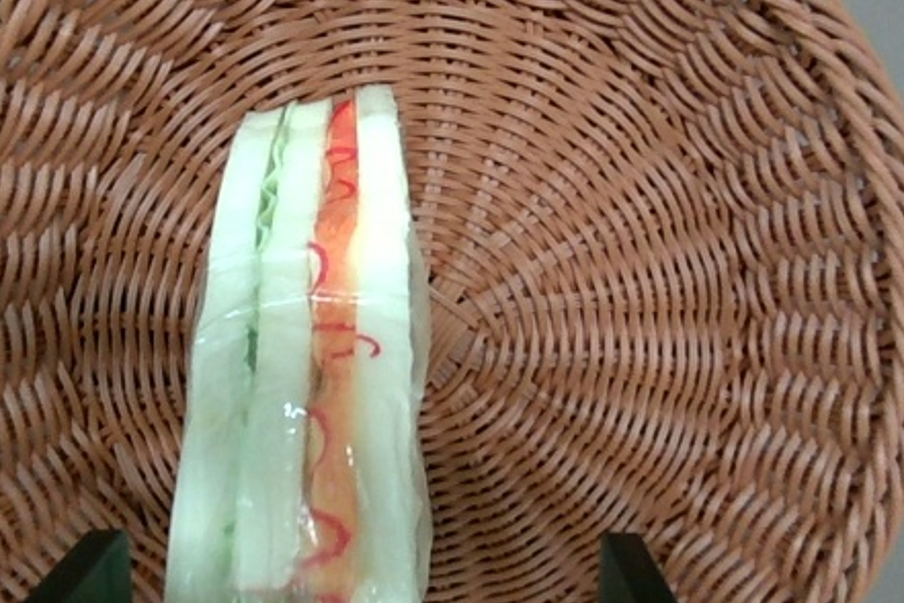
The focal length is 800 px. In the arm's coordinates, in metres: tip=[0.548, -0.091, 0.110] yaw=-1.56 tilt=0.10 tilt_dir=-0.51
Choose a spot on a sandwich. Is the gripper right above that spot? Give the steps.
Sandwich: at (304, 417)
Where the gripper would land: (370, 544)
Gap right in the picture ≈ -0.014 m
Gap up in the picture ≈ 0.026 m
Picture right, in the arm's axes = (cos(yaw), sin(yaw)) = (cos(-1.56), sin(-1.56)) = (0.011, -1.000)
Picture up, in the arm's axes = (-sin(yaw), cos(yaw)) = (1.000, 0.011)
Move = gap right × picture right + gap up × picture up = -0.014 × (0.011, -1.000) + 0.026 × (1.000, 0.011) = (0.026, 0.014) m
Target = tip + move = (0.548, -0.091) + (0.026, 0.014) = (0.574, -0.077) m
Length of the move = √(0.026² + 0.014²) = 0.030 m
Lined up (within 0.02 m)? 0.030 ≥ 0.02, so no
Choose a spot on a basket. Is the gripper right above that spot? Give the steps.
Basket: at (671, 302)
Where the gripper would land: (370, 544)
Gap right in the picture ≈ 0.097 m
Gap up in the picture ≈ 0.040 m
Picture right, in the arm's axes = (cos(yaw), sin(yaw)) = (cos(-1.56), sin(-1.56)) = (0.011, -1.000)
Picture up, in the arm's axes = (-sin(yaw), cos(yaw)) = (1.000, 0.011)
Move = gap right × picture right + gap up × picture up = 0.097 × (0.011, -1.000) + 0.040 × (1.000, 0.011) = (0.041, -0.097) m
Target = tip + move = (0.548, -0.091) + (0.041, -0.097) = (0.589, -0.188) m
Length of the move = √(0.041² + (-0.097)²) = 0.105 m
Lined up (within 0.02 m)? 0.105 ≥ 0.02, so no
